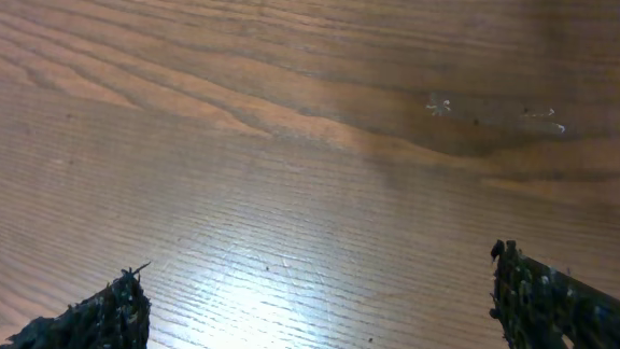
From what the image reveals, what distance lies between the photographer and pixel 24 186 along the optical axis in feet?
0.88

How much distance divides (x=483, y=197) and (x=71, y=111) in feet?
0.99

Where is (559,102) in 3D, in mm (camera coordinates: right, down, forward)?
(155, -44, 215)

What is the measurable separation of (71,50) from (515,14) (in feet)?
1.05

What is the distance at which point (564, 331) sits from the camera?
7.0cm

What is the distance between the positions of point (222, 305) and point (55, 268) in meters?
0.14

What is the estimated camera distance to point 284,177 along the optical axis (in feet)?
0.78

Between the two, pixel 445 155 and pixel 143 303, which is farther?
pixel 445 155

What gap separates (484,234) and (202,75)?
0.716ft

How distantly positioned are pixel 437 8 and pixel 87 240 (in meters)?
0.30

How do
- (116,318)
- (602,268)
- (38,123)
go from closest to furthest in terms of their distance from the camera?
1. (116,318)
2. (602,268)
3. (38,123)

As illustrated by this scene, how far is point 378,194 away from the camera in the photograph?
0.23 metres

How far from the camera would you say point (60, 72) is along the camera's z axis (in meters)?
0.27

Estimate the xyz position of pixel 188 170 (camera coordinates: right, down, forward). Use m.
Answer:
(-0.086, -0.003, 0.249)

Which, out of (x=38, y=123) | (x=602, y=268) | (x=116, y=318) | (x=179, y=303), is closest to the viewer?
(x=116, y=318)

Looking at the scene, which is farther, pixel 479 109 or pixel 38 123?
pixel 38 123

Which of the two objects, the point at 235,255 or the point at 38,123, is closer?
the point at 235,255

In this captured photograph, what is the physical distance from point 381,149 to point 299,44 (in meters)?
0.09

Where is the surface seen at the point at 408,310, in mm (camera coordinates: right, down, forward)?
(63, 86, 222)

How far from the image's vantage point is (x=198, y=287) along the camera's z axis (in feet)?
0.80

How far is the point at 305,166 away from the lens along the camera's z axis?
0.776ft

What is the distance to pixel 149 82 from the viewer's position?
0.26m

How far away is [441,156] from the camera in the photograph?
0.734 ft
